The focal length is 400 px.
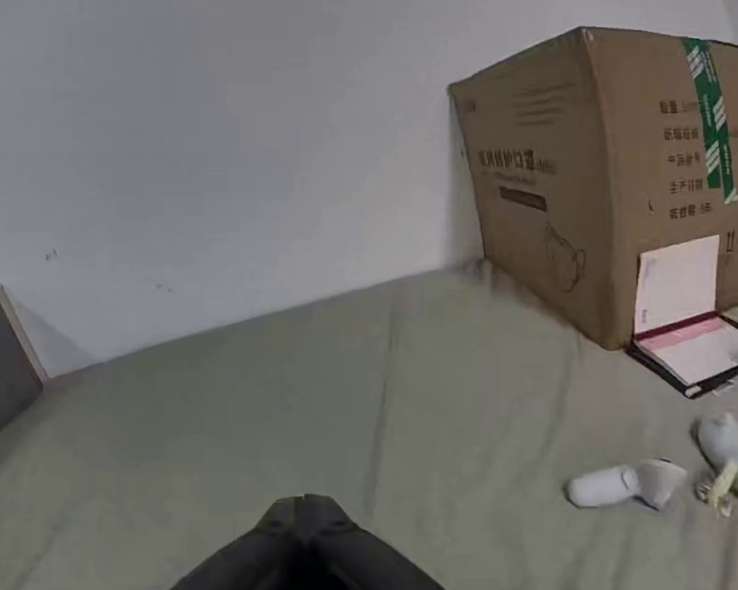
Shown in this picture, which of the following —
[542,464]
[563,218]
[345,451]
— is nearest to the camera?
[542,464]

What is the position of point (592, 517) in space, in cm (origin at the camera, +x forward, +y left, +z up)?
(34.3, -24.4, -22.0)

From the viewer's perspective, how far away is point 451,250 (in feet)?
3.829

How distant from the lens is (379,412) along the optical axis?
594 mm

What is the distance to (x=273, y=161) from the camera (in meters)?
1.024

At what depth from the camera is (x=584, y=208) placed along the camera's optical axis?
612mm

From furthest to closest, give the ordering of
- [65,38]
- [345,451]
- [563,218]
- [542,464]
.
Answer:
[65,38]
[563,218]
[345,451]
[542,464]

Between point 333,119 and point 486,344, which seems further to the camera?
point 333,119

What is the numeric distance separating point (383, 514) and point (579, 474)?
9.12 inches

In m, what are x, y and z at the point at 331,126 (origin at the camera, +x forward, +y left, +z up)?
(1.018, 0.087, 0.449)

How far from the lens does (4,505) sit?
475mm

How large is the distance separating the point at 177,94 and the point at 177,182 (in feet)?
0.816

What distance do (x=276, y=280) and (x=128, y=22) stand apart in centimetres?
87.9

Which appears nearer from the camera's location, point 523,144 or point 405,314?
point 523,144

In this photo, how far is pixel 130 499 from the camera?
47.9 centimetres

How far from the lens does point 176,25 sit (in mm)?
860

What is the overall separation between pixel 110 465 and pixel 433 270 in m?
0.950

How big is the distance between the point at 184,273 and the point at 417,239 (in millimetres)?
674

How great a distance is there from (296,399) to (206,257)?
59.8 centimetres

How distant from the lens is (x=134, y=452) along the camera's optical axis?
1.959 ft

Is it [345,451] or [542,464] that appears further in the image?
[345,451]

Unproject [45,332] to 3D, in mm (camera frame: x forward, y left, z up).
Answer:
(1061, 1085, -106)

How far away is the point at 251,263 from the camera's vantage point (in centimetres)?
110.0
